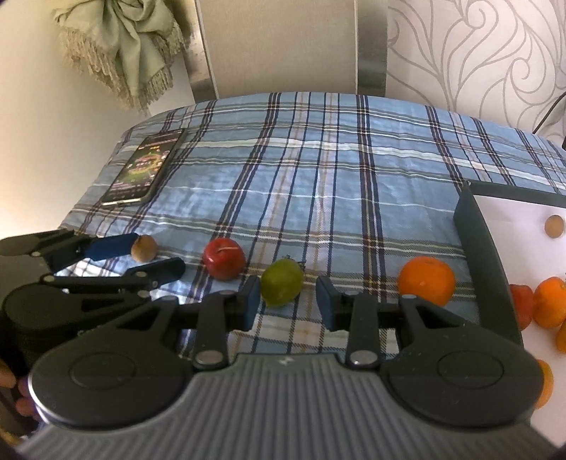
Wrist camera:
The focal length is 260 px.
camera depth of the point at 490,194 ... 0.184 m
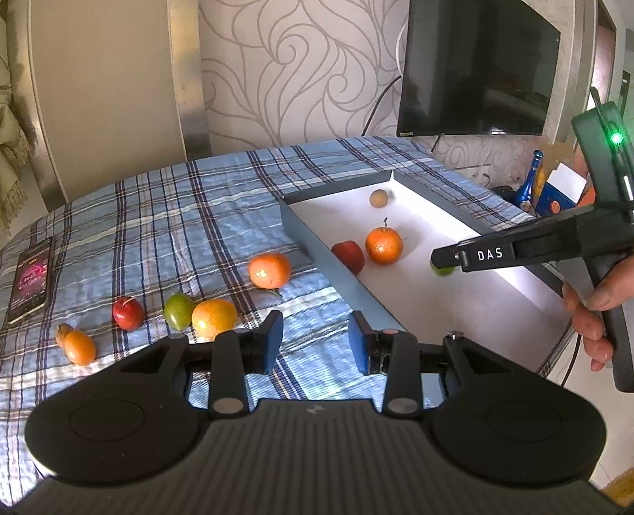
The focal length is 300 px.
camera depth of the point at 430,85 ... 0.635 m
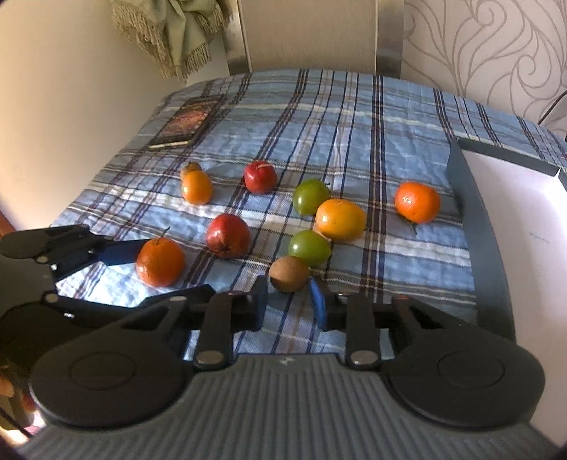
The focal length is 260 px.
camera depth of the point at 302,408 ... 0.041 m
